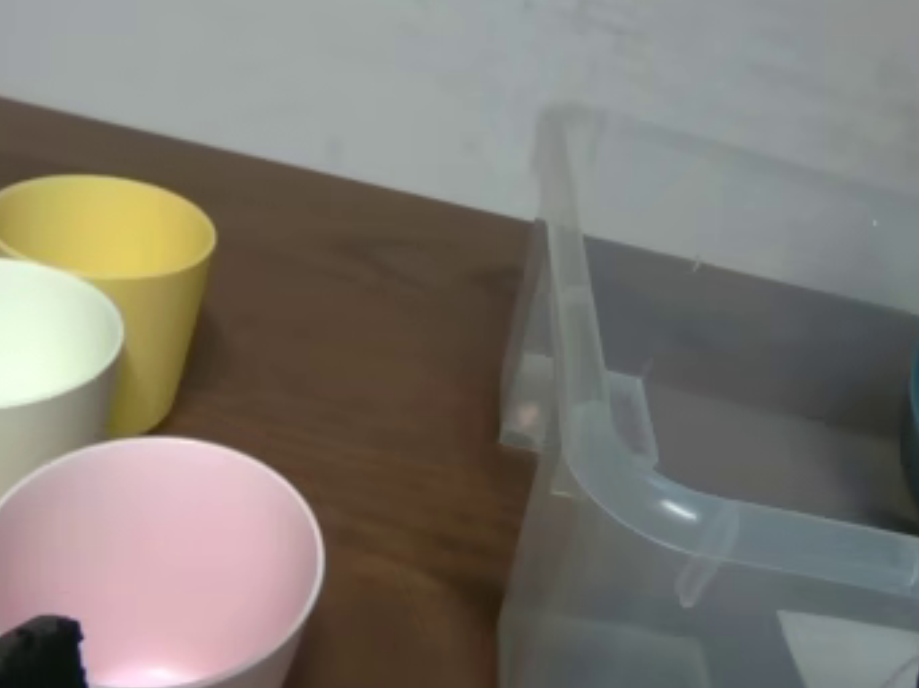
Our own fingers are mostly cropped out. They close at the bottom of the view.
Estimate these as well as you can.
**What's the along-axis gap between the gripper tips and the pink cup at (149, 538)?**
The fingertips would come level with the pink cup at (149, 538) after a forward move of 0.12 meters.

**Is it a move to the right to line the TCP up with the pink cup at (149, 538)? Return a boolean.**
false

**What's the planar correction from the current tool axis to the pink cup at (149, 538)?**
The alignment correction needed for the pink cup at (149, 538) in the gripper frame is 0.09 meters left and 0.08 meters down.

